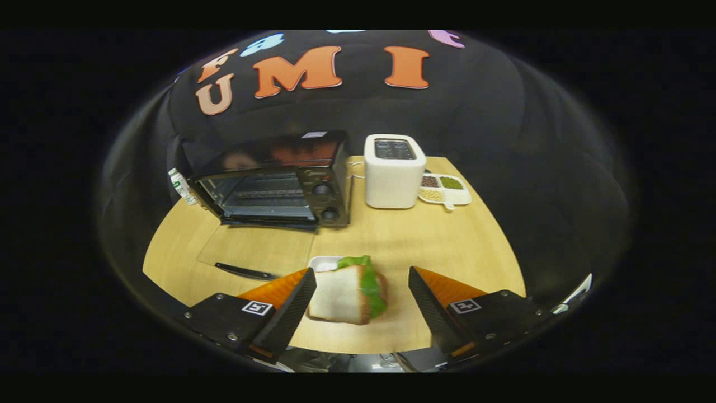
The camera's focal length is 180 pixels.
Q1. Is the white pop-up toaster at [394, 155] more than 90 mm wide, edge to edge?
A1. yes

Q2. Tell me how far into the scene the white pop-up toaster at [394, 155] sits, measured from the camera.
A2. 356 mm

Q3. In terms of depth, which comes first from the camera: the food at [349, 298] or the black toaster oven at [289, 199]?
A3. the food

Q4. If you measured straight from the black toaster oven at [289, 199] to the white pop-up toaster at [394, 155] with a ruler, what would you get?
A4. 272 mm

